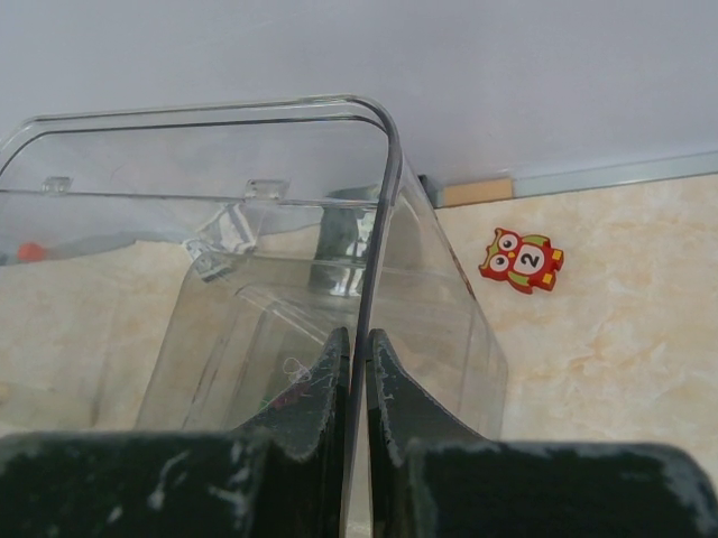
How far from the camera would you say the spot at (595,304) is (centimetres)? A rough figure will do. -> 43
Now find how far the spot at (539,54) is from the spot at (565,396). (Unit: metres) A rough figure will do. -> 0.29
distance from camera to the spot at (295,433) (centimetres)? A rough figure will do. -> 7
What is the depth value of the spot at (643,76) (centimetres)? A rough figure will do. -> 39
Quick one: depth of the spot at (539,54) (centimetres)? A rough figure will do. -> 39
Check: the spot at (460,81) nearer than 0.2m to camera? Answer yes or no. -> No.
